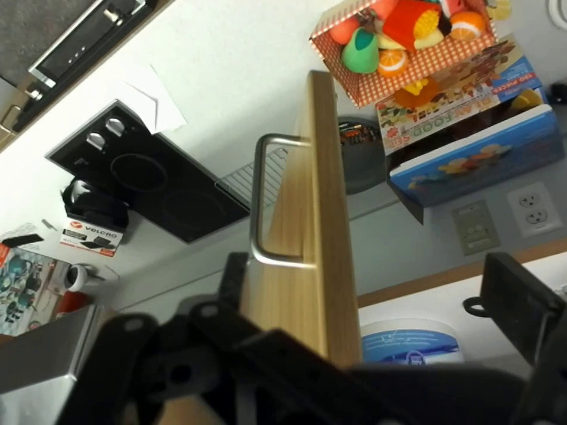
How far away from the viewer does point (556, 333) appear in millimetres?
99

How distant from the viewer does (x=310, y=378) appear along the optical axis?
8.4cm

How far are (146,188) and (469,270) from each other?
91.7 centimetres

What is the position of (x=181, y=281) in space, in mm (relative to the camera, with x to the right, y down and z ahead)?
(-340, 232, 1441)

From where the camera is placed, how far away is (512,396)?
0.285ft

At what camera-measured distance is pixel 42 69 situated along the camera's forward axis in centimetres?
125.5

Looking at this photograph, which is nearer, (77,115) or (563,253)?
(563,253)

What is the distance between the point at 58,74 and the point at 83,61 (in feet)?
0.74

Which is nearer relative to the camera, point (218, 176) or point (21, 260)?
point (218, 176)

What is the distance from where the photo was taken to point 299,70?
895 millimetres

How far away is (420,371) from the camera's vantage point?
9.6 cm

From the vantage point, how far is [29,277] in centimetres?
144.6

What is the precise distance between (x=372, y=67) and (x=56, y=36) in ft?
5.31

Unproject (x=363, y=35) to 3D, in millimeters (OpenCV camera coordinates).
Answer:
(139, -309, 757)

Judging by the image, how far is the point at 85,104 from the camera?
0.98m

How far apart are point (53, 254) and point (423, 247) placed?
123.0 centimetres

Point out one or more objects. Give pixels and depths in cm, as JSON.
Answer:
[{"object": "black cooktop", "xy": [152, 170], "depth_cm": 113.7}, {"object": "blue-and-white tub", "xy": [409, 342], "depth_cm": 57.3}]

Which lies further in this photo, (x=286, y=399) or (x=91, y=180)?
(x=91, y=180)
